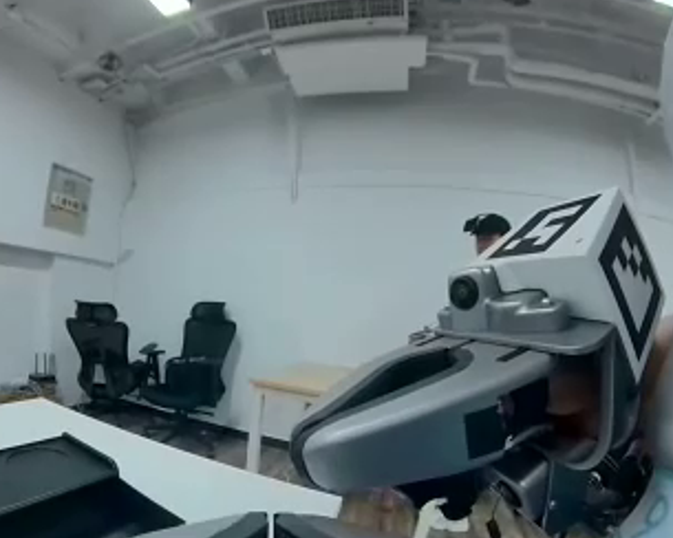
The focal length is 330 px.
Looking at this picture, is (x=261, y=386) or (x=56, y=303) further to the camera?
(x=56, y=303)

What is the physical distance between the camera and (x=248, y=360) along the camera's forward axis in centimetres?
254.7

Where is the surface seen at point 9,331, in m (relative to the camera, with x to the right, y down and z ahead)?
(-2.472, 0.343, 1.791)

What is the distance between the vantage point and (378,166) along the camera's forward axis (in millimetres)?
2647

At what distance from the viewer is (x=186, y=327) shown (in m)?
2.57

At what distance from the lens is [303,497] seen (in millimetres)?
466

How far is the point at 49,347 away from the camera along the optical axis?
2120 millimetres

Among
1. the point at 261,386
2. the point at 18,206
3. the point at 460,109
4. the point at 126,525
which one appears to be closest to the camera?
the point at 126,525

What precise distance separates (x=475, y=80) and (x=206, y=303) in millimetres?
2612

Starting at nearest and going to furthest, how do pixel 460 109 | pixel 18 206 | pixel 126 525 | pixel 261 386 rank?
pixel 126 525 → pixel 261 386 → pixel 18 206 → pixel 460 109

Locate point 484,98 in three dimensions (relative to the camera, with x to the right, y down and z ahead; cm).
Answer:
(118.8, -138.5, 262.2)

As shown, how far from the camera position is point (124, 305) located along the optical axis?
2.82 metres

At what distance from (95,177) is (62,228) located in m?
0.61

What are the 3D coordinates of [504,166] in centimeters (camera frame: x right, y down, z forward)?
(125.7, -79.8, 251.0)

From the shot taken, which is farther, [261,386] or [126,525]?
[261,386]

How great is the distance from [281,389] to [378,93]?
2.45 m

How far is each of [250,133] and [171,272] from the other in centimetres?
141.6

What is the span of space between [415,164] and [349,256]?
871mm

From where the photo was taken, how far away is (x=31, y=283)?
2.02 meters

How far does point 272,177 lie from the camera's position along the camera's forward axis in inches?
108.91

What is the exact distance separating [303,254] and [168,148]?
1762 mm

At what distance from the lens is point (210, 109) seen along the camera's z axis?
298.1 centimetres
